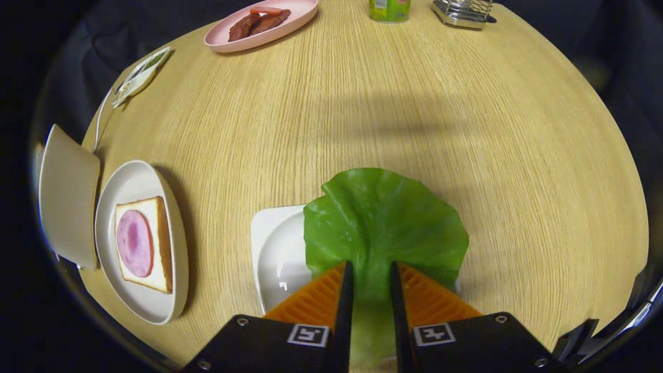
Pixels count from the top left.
Input: Which would the camera see as farther away: the table at pixel <409, 112> or the pink plate at pixel <299, 11>?
Output: I'd go with the pink plate.
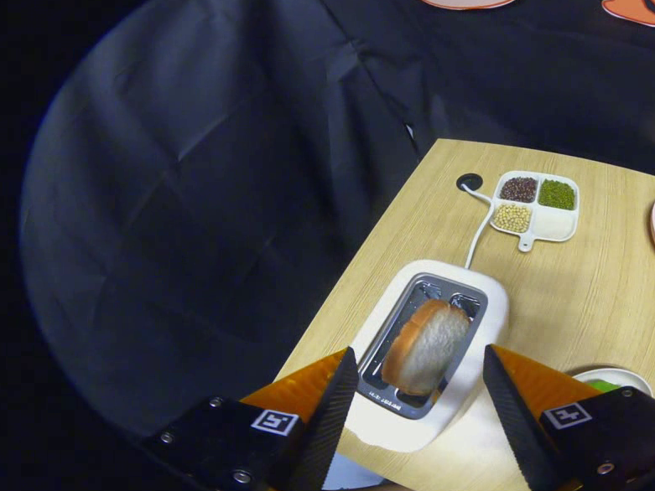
Input: Which would the camera see as farther away: pixel <579, 316> or the white dish at pixel <620, 379>?
Output: I'd go with pixel <579, 316>.
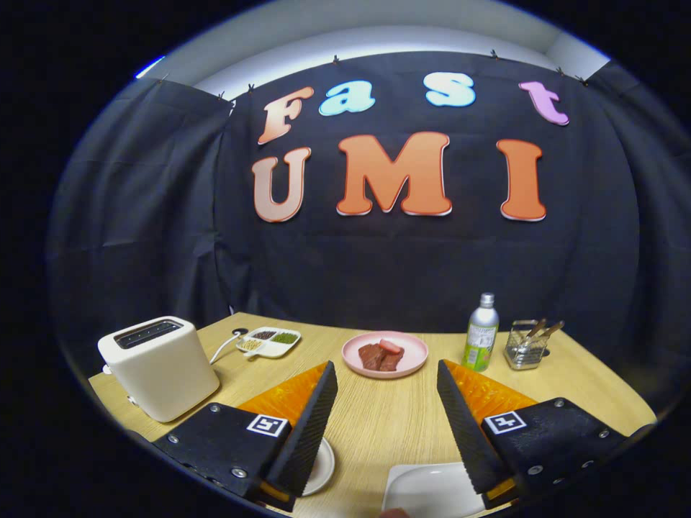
Input: Which would the camera see as farther away: the divided condiment dish at pixel <268, 342> or the pink plate at pixel <384, 355>?
Output: I'd go with the divided condiment dish.
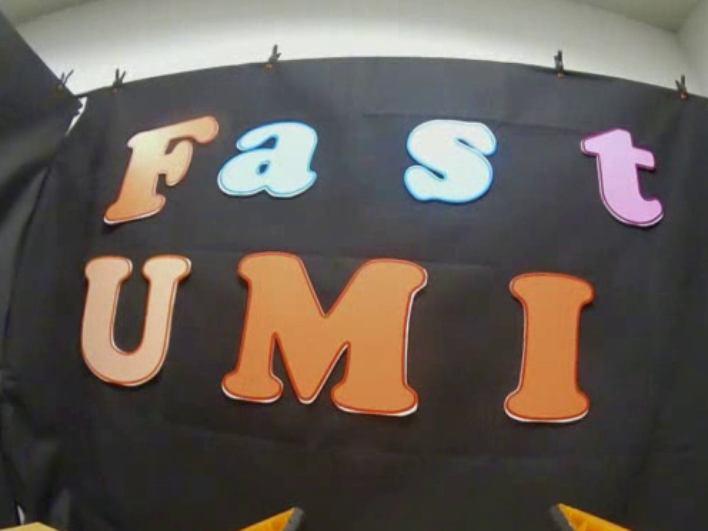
Input: Which would the camera see as farther away: pixel <358, 53> or pixel <104, 249>?
Output: I'd go with pixel <358, 53>.
